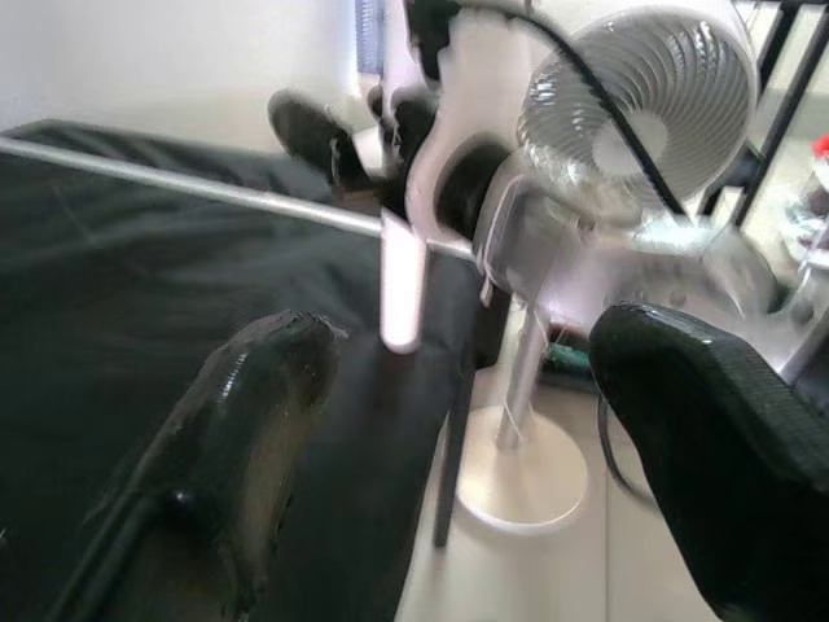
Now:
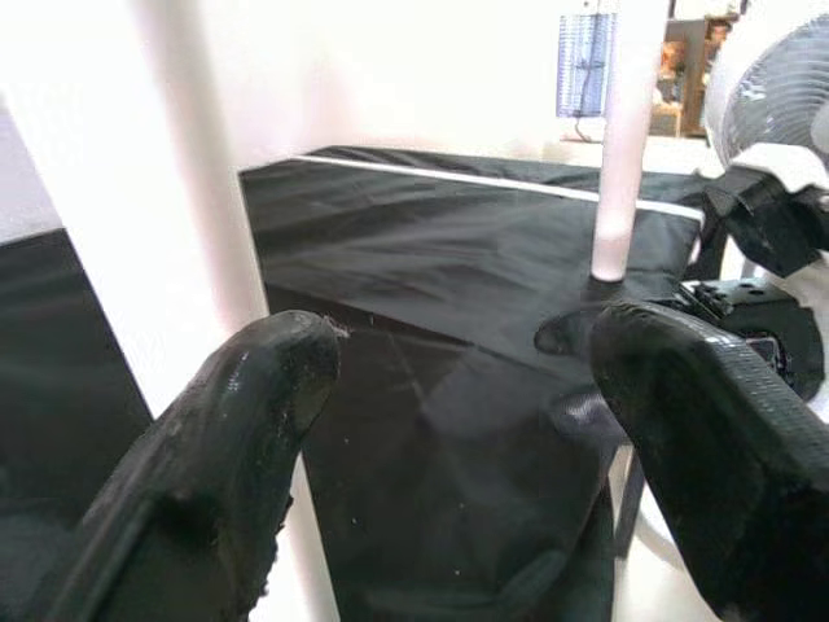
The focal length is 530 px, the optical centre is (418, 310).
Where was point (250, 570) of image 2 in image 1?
on the gripper
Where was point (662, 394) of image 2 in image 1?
on the gripper
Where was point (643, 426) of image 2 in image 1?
on the gripper
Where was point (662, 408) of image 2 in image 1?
on the gripper
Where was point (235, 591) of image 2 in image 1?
on the gripper
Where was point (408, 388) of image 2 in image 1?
out of view
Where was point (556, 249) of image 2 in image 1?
hidden
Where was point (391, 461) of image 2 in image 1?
out of view
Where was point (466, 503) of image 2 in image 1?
out of view
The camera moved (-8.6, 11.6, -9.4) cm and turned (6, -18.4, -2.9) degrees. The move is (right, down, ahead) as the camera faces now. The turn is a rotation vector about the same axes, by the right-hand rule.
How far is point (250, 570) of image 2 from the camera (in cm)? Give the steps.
Same point in image 1: it moves with the camera, so can't triangulate
Depth by eye: about 6.7 cm
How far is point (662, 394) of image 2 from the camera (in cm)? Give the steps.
Same point in image 1: it moves with the camera, so can't triangulate
Depth by eye: about 7.8 cm
